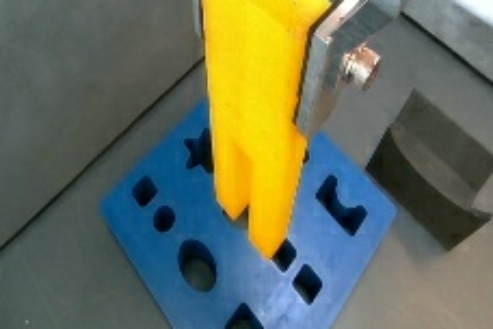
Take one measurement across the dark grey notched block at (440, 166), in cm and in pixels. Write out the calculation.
True size: about 11.4 cm
Opposite edges: (402, 205), (470, 136)
Size in the image = sqrt((470 - 402)^2 + (205 - 136)^2) = 97 px
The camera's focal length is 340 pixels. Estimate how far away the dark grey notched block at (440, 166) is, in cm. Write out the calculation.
Distance = focal length * true size / size in the image = 340 * 11.4 / 97 = 40.0 cm
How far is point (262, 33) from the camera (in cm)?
12.3
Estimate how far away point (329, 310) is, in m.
0.32
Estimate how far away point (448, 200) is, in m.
0.36
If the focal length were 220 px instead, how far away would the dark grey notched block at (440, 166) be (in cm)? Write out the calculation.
Distance = focal length * true size / size in the image = 220 * 11.4 / 97 = 25.9 cm
